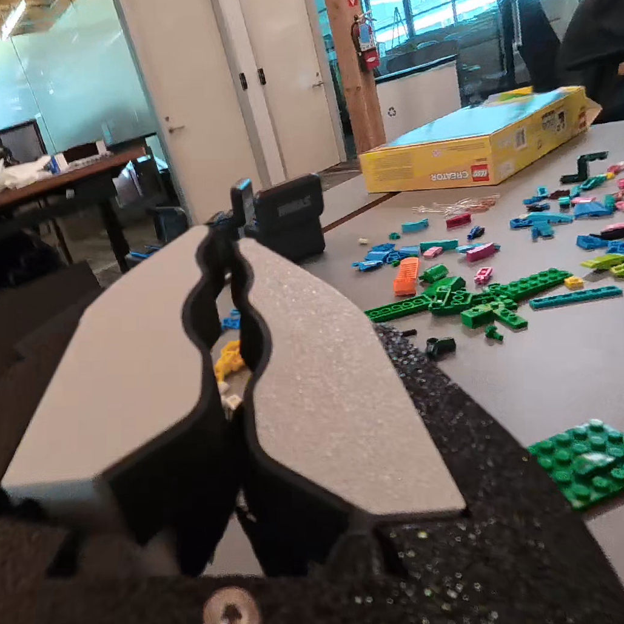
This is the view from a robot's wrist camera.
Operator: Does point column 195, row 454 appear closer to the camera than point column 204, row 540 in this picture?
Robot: yes
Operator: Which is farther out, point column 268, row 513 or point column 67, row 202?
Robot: point column 67, row 202
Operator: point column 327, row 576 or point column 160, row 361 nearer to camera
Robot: point column 327, row 576
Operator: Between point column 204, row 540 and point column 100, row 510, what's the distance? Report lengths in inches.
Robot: 6.5
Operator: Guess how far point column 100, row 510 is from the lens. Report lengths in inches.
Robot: 2.4
